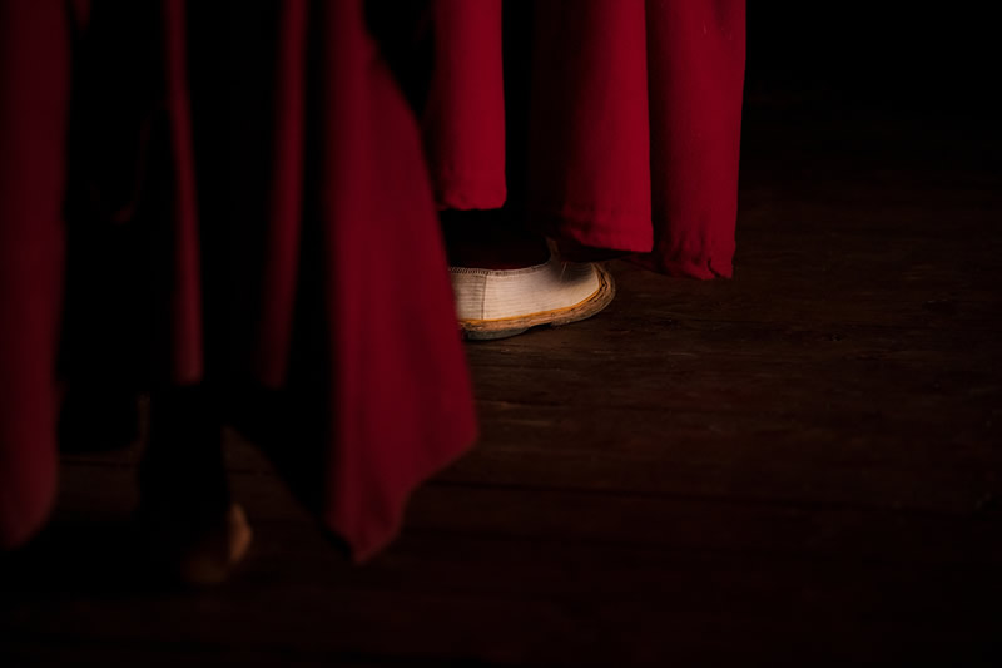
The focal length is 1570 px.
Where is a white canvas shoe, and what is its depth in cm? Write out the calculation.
Position in the image: (527, 297)
Opposite edges: (456, 306), (614, 286)
Size in pixels = √((614 - 456)² + (306 - 286)²) = 159 px
Real size ≈ 19.0 cm
Distance = focal length × real size / size in pixels = 1570 × 19.0 / 159 = 187.6 cm
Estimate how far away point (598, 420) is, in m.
1.655
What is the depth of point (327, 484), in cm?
119.4
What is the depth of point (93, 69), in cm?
117.0
